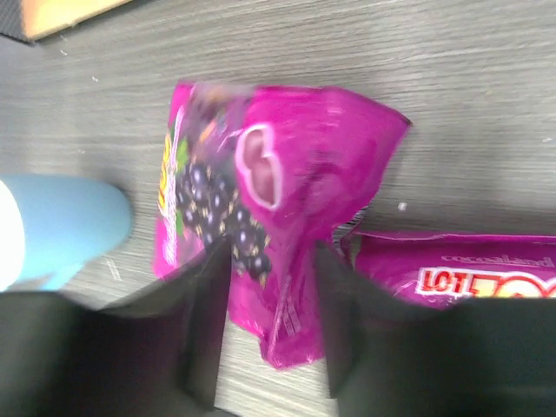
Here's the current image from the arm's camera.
| camera depth of the spot at (x=15, y=118) | 39.5 cm. |
| farther of the spot at (x=9, y=211) and the spot at (x=171, y=307) | The spot at (x=9, y=211). |
| estimated depth of the spot at (x=447, y=29) | 19.5 cm. |
| measured distance the spot at (x=15, y=118) to the spot at (x=143, y=84) | 21.1 cm. |
